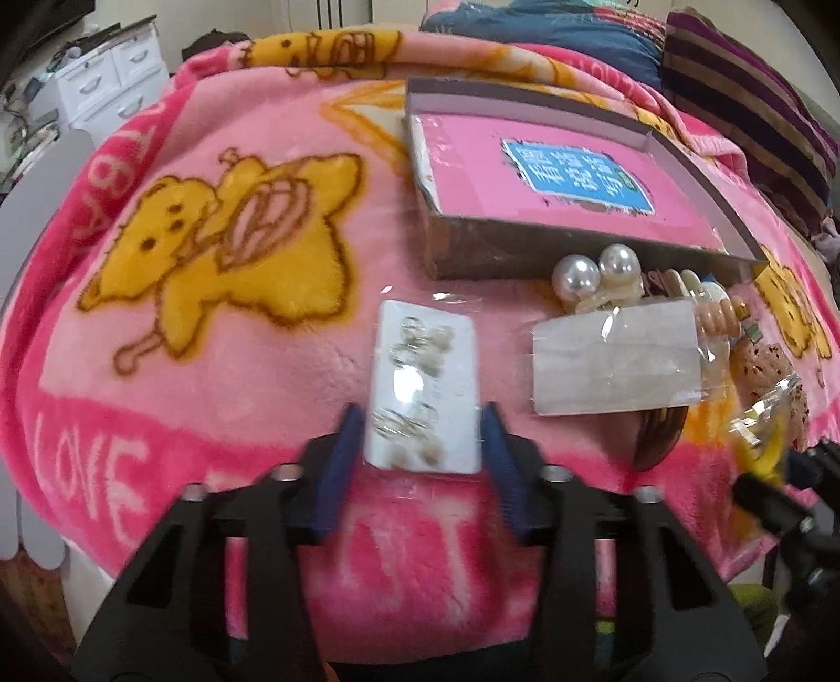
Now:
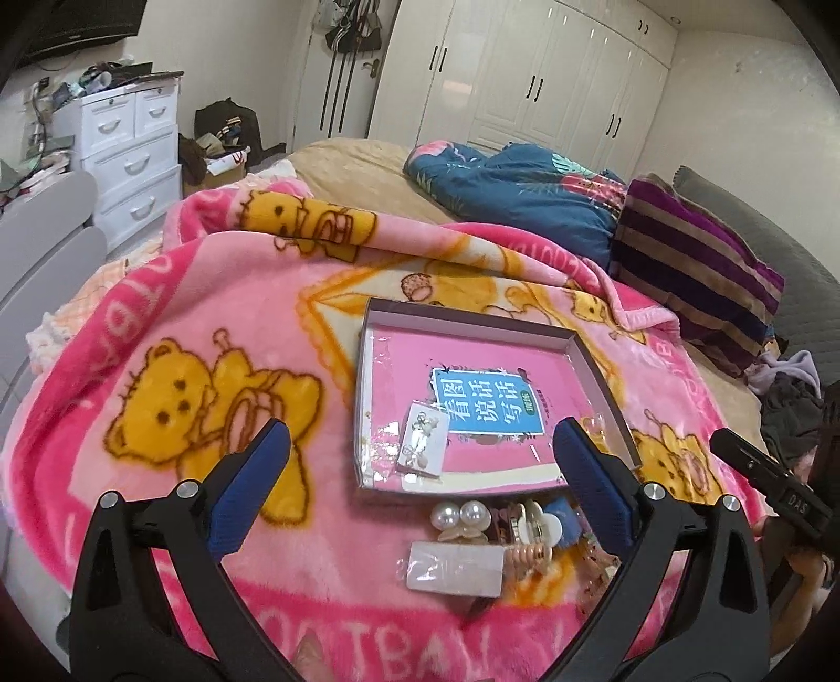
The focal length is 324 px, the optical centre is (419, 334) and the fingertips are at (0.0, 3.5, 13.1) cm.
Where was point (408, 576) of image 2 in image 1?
[537, 384]
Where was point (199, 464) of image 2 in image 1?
[187, 277]
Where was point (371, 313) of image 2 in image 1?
[413, 97]
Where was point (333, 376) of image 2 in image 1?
[374, 150]
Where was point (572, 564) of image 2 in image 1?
[733, 381]
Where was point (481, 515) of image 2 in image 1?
[634, 267]
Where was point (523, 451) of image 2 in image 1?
[640, 225]
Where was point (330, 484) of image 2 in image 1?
[383, 259]
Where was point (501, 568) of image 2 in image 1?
[695, 341]
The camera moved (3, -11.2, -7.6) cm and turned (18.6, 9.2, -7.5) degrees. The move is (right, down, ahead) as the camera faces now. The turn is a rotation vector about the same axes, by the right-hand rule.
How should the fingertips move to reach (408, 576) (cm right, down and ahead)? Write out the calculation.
In image 1: (537, 384)
Lens distortion: too large to triangulate
Depth by eye ≈ 19.0 cm
Right of the camera ≈ -0.8 cm
Down from the camera ≈ 17.8 cm
Offset = (right, down, depth) - fingertips = (-0.8, 17.8, 19.0) - (0.0, 3.5, 13.1) = (-0.8, 14.3, 5.9) cm
Between the fingers? no
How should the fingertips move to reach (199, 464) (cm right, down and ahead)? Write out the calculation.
In image 1: (187, 277)
Lens distortion: too large to triangulate
Depth by eye ≈ 20.6 cm
Right of the camera ≈ -18.2 cm
Down from the camera ≈ 10.7 cm
Offset = (right, down, depth) - fingertips = (-18.2, 10.7, 20.6) - (0.0, 3.5, 13.1) = (-18.2, 7.2, 7.5) cm
Between the fingers? no
